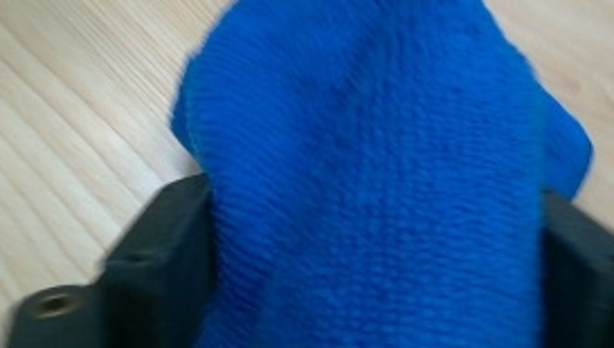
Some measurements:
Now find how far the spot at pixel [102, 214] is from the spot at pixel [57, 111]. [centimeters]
They're about 5cm apart.
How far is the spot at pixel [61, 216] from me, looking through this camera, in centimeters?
That's 17cm.
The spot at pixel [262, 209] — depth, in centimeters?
Roughly 9cm.
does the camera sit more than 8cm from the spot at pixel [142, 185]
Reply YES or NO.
YES
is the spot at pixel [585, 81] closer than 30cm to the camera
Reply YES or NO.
YES
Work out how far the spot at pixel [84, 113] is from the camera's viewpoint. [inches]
Roughly 7in.
